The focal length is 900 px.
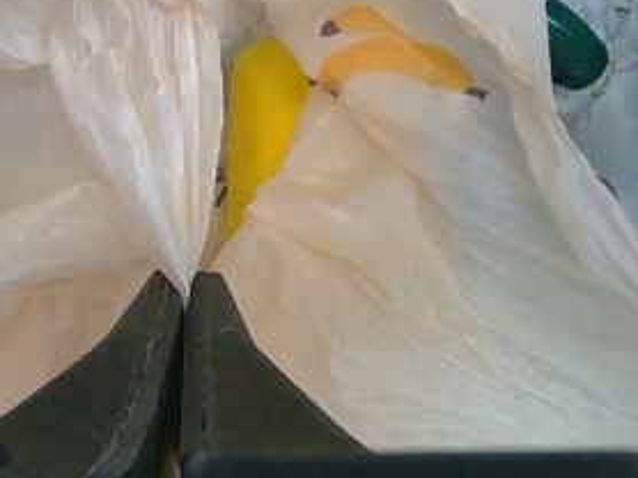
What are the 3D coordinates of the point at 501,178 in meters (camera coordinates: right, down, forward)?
(0.043, -0.015, 0.217)

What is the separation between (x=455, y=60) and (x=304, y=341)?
80mm

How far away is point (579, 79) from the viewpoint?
34.7 centimetres

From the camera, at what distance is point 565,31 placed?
339 millimetres

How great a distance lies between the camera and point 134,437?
81 millimetres

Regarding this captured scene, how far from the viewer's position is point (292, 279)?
0.226 metres

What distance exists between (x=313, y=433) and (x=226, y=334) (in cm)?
3.1

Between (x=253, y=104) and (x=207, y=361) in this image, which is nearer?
(x=207, y=361)

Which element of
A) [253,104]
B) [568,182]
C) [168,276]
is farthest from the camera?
[253,104]

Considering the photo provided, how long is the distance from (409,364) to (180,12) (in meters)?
0.105

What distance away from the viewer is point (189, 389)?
0.098 meters

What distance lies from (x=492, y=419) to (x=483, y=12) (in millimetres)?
99

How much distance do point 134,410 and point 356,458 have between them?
0.058 meters

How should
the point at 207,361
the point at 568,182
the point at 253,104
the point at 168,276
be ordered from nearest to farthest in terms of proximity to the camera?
1. the point at 207,361
2. the point at 168,276
3. the point at 568,182
4. the point at 253,104

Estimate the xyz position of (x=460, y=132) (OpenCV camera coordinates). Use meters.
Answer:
(0.034, -0.027, 0.225)

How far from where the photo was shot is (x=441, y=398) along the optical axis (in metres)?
0.219

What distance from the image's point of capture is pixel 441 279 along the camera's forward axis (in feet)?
0.730

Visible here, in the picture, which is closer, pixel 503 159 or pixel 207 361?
pixel 207 361

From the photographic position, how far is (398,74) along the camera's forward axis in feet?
0.778

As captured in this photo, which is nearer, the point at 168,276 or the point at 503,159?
the point at 168,276

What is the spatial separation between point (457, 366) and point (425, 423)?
1.5 centimetres

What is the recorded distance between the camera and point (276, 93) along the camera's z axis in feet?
0.835

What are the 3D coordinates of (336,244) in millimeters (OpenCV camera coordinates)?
(4, 1, 228)
